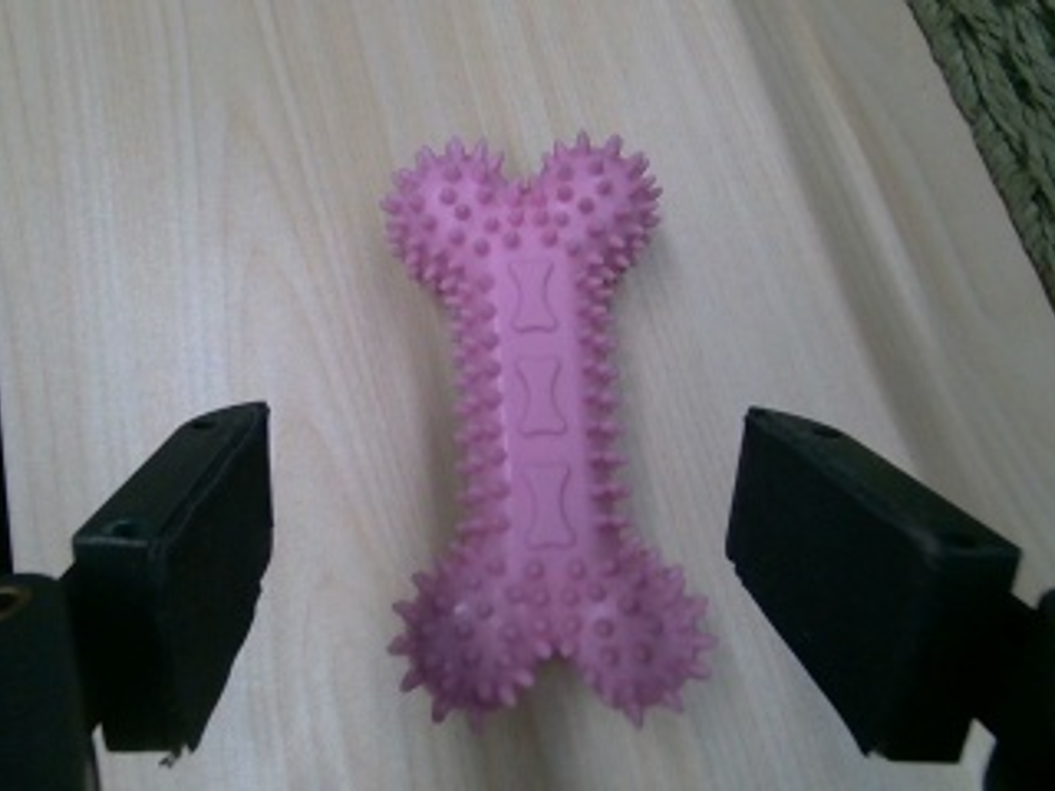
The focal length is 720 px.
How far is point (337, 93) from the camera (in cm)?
18.8
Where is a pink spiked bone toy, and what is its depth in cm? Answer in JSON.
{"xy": [545, 585], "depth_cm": 12.8}
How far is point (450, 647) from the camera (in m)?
0.13
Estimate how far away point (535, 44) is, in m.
0.19
